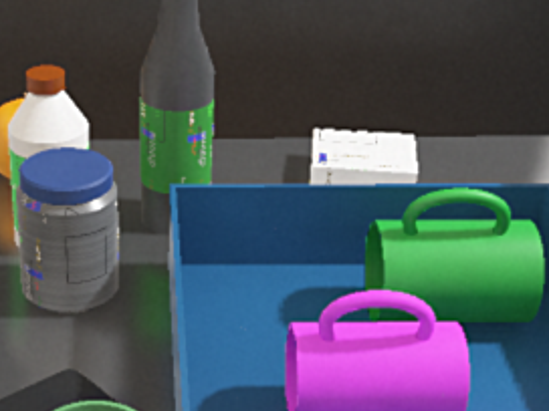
In camera coordinates, the mug @ (376, 367) has a depth of 77.8 cm.
The surface at (443, 266) is at a depth of 88.4 cm.
Between the surface at (85, 307) and the surface at (443, 379), the one more in the foreground is the surface at (443, 379).
A string stretched from the surface at (386, 277) to the mug @ (376, 367) would measure 11.5 cm.
